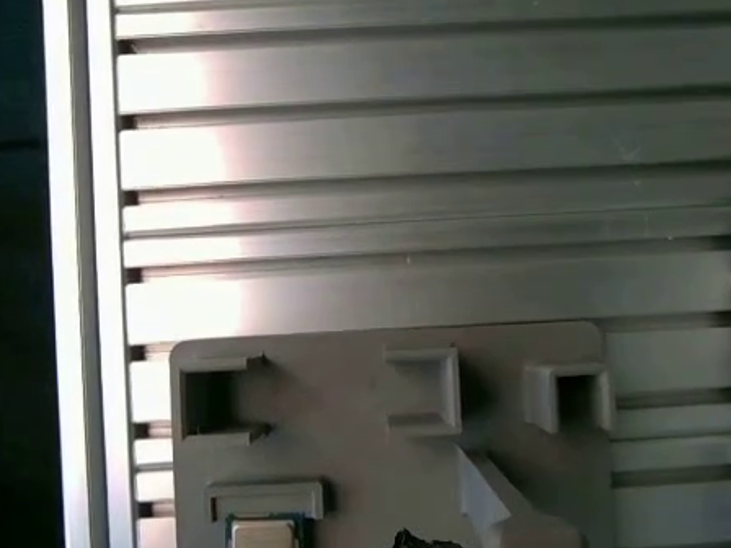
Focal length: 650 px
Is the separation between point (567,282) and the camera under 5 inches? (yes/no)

no

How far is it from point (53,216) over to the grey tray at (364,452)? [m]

approx 0.201 meters

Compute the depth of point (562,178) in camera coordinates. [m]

It's about 0.336 meters away.

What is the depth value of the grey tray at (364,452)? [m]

The depth is 0.318 meters.

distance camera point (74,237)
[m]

Somewhere near 0.339 meters.

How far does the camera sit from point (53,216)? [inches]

Roughly 13.4 inches from the viewpoint.

